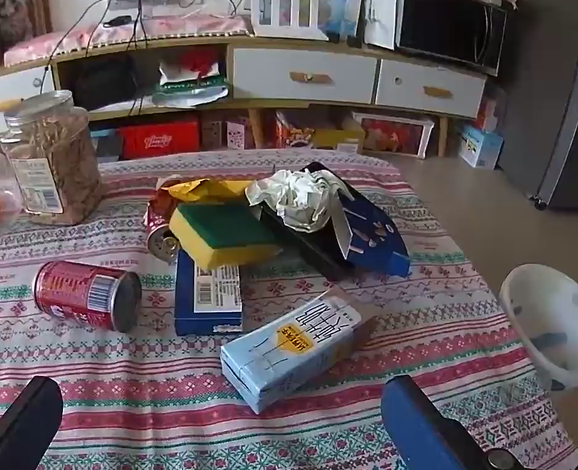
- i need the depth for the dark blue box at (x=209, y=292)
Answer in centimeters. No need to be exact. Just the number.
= 33
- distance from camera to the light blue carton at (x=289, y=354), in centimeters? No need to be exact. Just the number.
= 27
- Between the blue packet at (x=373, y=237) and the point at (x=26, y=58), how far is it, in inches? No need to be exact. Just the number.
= 50
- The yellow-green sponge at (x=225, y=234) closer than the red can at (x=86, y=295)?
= no
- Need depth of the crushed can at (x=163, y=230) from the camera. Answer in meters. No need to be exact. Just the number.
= 0.37
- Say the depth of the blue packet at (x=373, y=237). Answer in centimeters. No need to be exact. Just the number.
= 37
